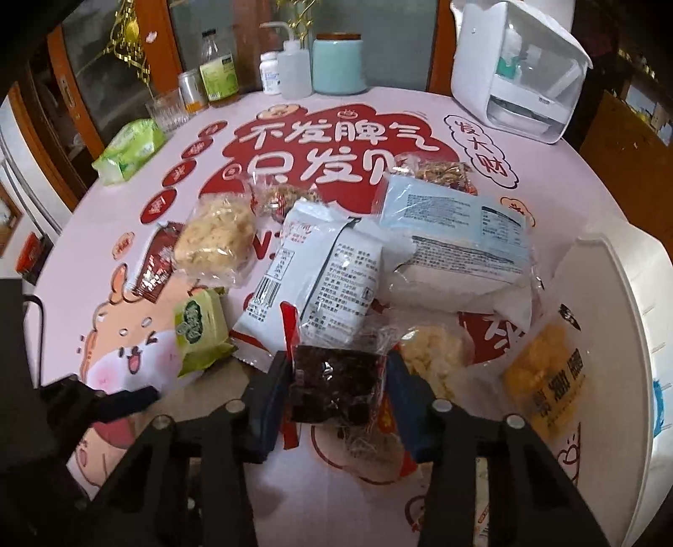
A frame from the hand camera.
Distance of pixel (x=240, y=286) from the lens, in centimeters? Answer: ~19.7 cm.
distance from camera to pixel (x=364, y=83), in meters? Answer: ~0.393 m.
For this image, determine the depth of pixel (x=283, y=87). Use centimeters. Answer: ~38.4 cm.
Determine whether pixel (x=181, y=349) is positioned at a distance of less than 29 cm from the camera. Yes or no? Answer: Yes.
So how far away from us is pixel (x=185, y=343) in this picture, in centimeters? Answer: ~15.3 cm.
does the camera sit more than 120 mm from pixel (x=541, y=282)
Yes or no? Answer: Yes.
